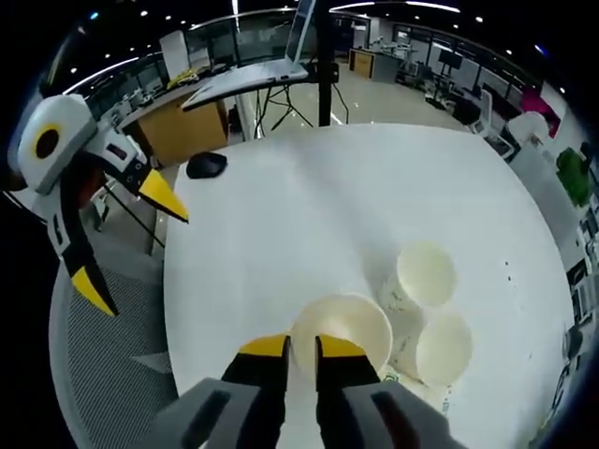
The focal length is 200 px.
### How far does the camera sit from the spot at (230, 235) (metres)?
Maybe 0.284 metres.

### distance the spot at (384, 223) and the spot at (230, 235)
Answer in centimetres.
That's roughly 23.6 centimetres.

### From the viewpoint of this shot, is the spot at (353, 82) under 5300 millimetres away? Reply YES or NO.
YES

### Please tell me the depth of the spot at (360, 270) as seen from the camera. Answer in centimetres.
It's roughly 24.9 centimetres from the lens.

